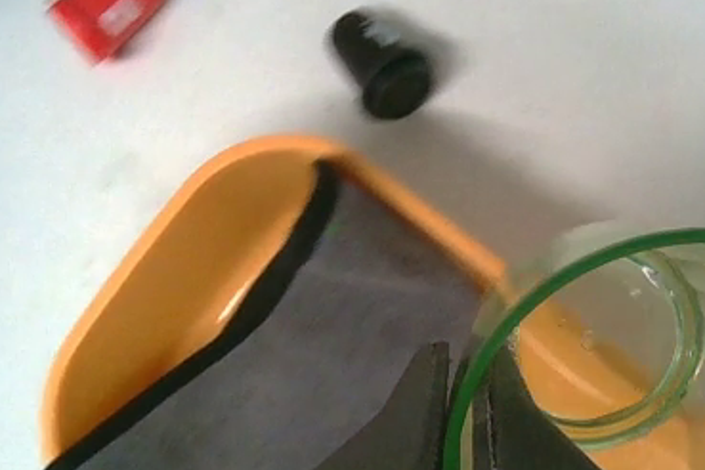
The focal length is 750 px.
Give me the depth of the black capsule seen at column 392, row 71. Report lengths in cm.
29.9 centimeters
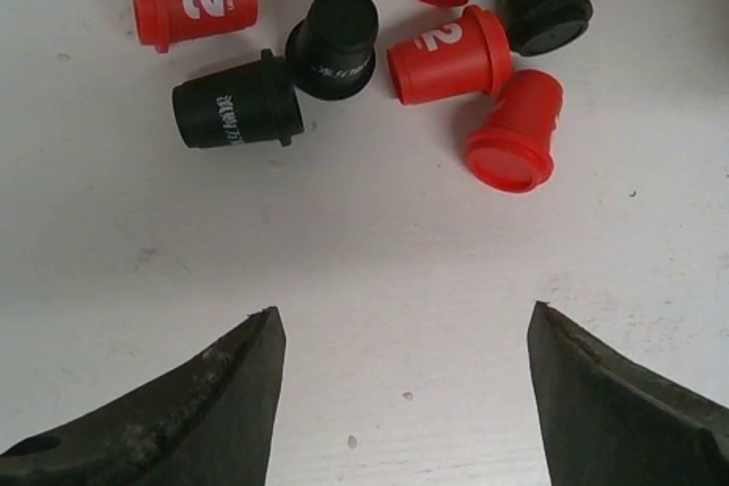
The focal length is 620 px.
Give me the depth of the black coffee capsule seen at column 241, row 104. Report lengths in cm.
22.0 centimeters
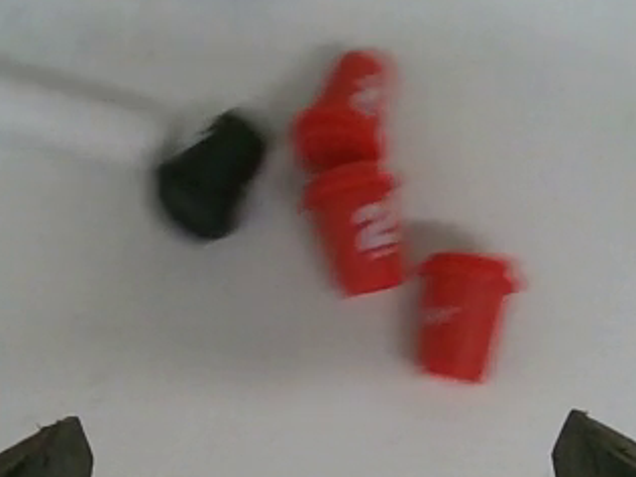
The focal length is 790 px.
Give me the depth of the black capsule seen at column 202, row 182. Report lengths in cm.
27.2 centimeters
